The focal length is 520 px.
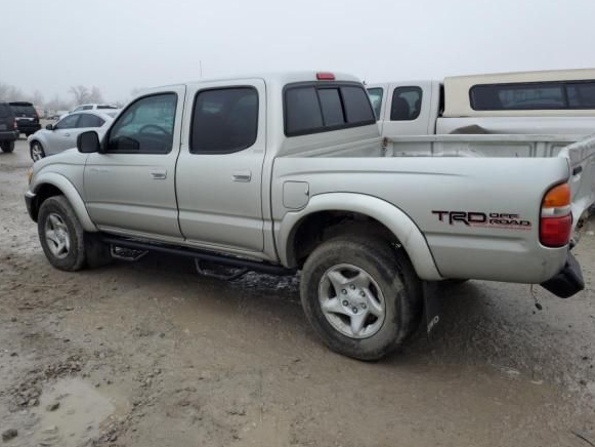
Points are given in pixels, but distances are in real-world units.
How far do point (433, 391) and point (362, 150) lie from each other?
2.12 m

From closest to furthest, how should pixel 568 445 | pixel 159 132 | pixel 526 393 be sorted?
pixel 568 445 < pixel 526 393 < pixel 159 132

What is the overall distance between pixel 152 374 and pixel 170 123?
1991 mm

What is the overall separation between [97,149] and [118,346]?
1.83 m

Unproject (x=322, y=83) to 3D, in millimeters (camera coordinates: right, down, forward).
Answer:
(199, -1129, 4224)

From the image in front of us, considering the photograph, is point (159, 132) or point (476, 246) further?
point (159, 132)

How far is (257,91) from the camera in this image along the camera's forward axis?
3.83 metres

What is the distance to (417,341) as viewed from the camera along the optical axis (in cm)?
382

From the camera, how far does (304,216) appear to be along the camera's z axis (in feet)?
11.5

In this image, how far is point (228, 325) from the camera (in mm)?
4115

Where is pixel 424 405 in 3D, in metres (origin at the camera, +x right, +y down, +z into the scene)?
(0.73, 1.05, 3.05)

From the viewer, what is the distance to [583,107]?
7.45 metres

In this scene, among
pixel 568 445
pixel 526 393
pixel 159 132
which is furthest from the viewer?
pixel 159 132

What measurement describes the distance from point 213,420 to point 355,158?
5.82 feet

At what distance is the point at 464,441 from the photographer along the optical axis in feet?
8.93

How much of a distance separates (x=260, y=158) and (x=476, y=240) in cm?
157

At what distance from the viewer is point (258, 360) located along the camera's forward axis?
3.57 meters

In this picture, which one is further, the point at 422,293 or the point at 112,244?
the point at 112,244

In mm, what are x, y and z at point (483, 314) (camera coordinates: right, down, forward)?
(1505, 731, 4253)

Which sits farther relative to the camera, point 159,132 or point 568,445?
point 159,132

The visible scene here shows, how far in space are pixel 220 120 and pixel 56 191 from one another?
239 cm

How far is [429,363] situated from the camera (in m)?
3.53

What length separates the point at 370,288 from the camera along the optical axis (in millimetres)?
3416
